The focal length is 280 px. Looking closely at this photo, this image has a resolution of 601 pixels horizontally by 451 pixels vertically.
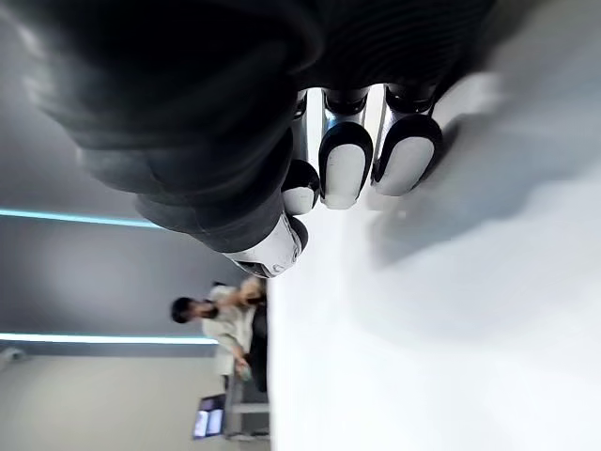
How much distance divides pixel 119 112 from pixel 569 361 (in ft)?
0.347

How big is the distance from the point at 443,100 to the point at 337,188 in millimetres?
51

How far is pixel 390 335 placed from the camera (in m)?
0.135

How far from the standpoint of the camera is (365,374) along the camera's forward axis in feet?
0.508

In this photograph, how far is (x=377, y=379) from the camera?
14.4cm

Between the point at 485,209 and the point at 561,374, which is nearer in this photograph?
the point at 561,374

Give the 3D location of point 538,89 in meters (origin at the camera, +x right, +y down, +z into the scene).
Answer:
(0.064, -0.038, 0.074)

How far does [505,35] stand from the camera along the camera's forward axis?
0.083 m

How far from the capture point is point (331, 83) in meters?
0.078

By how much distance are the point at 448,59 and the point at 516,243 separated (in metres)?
0.053

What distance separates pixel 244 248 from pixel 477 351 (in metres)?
0.081

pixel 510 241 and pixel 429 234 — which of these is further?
pixel 429 234

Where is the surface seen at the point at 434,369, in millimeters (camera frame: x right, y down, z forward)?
(53, 50, 106)

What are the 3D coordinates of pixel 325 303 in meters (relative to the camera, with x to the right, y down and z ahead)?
(0.026, 0.055, 0.228)

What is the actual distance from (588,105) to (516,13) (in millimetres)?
38

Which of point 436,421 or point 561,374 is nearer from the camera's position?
point 561,374

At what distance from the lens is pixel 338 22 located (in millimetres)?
60

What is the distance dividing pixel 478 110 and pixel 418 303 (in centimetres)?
7.3

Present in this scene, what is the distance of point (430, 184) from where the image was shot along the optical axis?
111 mm

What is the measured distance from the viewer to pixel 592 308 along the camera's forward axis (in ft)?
0.199

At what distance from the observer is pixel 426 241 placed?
0.374ft
